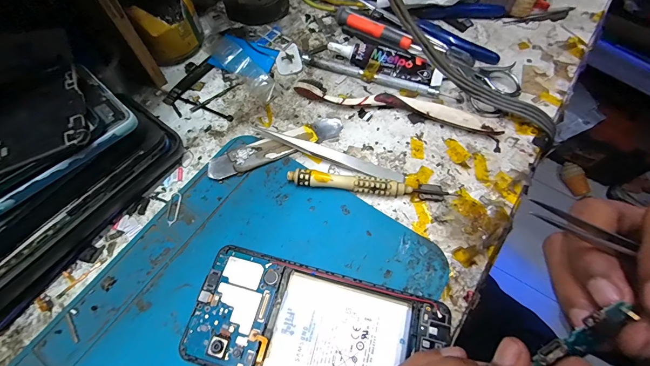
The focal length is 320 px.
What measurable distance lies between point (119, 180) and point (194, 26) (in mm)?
169

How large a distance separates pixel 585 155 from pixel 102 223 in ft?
4.636

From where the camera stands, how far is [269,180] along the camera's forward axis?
0.822ft

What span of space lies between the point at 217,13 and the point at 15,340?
1.069ft

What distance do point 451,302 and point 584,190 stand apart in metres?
1.275

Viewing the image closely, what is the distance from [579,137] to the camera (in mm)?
1084

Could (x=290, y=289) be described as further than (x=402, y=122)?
No

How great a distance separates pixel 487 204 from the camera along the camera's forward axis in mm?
239

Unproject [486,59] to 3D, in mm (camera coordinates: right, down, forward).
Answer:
(156, -119, 304)

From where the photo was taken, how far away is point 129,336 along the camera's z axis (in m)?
0.201

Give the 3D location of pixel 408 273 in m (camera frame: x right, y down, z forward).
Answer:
(0.057, 0.062, 0.216)

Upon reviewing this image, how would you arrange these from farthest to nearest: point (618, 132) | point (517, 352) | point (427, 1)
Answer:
point (618, 132), point (427, 1), point (517, 352)

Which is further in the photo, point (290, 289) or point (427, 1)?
point (427, 1)

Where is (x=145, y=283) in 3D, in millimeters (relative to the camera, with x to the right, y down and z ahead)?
(-123, 68, 216)

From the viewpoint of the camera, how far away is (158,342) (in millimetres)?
200

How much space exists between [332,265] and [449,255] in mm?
82

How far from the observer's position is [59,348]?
0.650ft

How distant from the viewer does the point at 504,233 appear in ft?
0.753

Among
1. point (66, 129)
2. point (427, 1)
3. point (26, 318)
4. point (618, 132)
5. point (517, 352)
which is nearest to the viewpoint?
point (517, 352)

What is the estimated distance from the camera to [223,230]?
23.1cm

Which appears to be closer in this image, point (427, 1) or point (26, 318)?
point (26, 318)

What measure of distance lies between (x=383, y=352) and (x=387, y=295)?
0.108 feet

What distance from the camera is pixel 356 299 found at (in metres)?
0.202
